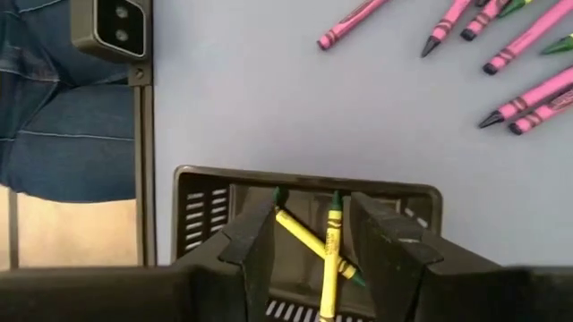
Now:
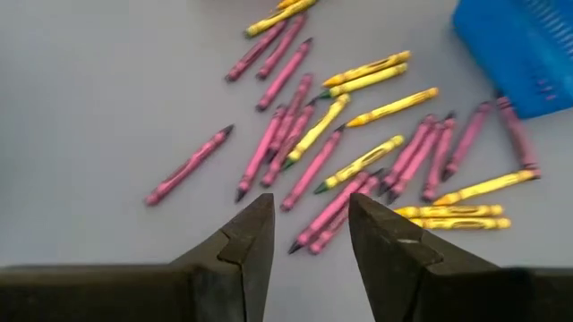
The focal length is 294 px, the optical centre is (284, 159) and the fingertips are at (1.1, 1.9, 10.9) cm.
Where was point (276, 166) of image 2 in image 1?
[493, 10]
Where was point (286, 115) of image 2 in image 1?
out of view
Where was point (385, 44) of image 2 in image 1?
out of view
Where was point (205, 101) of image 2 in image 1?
out of view
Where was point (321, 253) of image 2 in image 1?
[529, 133]
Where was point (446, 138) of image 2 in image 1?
out of view
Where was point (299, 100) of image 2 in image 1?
out of view
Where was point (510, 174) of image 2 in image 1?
out of view
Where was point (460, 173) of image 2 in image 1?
out of view
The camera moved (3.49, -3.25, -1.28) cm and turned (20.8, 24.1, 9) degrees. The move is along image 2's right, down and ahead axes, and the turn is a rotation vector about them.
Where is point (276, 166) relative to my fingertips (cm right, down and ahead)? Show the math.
In image 1: (493, 10)
Lens distortion: small
Corrected for the turn = (493, 10) rotated by (-20.8, -24.1, -9) degrees = (320, 126)
Parallax in x = 320 − 276 = 44 px
Pixels from centre = 320 − 284 = 36 px
Depth = (focal length × move right − pixels from centre × move ahead) / parallax = (294 × 3.49 − 36 × (-1.28)) / 44 = (1026.06 − (-46.08)) / 44 = 1072.14 / 44 = 24.4 cm
Right of the camera = (x − centre x) × depth / focal length = (276 − 284) × 24.4 / 294 = -0.7 cm
Down from the camera = (y − centre y) × depth / focal length = (166 − 159) × 24.4 / 294 = 0.6 cm
Offset = (right, down, depth) − fingertips = (-0.7, 0.6, 24.4) − (1.1, 1.9, 10.9) = (-1.8, -1.3, 13.5) cm
Would the fingertips close on that exact spot? no
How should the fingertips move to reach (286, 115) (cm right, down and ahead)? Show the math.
In image 1: out of view, so can't triangulate
Depth by eye ≈ 25.4 cm
Right of the camera = (x − centre x) × depth / focal length = (286 − 284) × 25.4 / 294 = 0.2 cm
Down from the camera = (y − centre y) × depth / focal length = (115 − 159) × 25.4 / 294 = -3.8 cm
Offset = (right, down, depth) − fingertips = (0.2, -3.8, 25.4) − (1.1, 1.9, 10.9) = (-0.9, -5.7, 14.5) cm
Would the fingertips close on that exact spot? no
